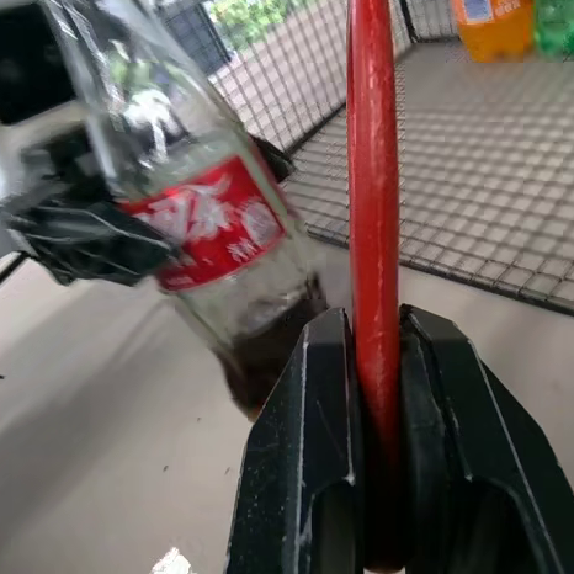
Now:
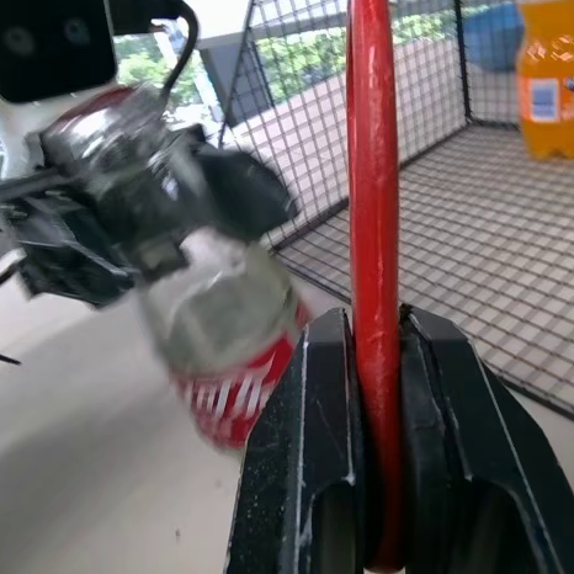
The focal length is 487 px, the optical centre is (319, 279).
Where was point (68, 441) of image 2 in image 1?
[61, 410]
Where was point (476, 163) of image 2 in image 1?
[421, 79]
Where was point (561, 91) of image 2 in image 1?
out of view
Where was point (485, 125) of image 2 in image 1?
[431, 41]
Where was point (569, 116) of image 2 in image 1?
[503, 12]
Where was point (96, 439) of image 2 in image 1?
[86, 403]
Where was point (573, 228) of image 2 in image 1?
[523, 124]
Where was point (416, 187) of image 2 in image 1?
hidden
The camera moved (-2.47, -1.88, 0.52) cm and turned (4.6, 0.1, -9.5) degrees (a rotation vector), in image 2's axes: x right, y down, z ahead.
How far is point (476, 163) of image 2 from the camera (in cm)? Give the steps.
In image 1: (421, 79)
Lens distortion: small
With the camera's turn undone = (421, 79) rotated by (-4.6, -0.1, 9.5) degrees = (445, 142)
Disparity in x = 445 - 476 = -31 px
Pixels from centre = 445 - 319 = 126 px
Depth = (focal length * move right - pixels from centre * move ahead) / disparity = (487 * (-2.47) - 126 * 0.52) / (-31) = (-1202.89 - 65.52) / (-31) = -1268.41 / (-31) = 40.9 cm
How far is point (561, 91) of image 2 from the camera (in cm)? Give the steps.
In image 1: out of view, so can't triangulate
Depth by eye ~ 33.2 cm
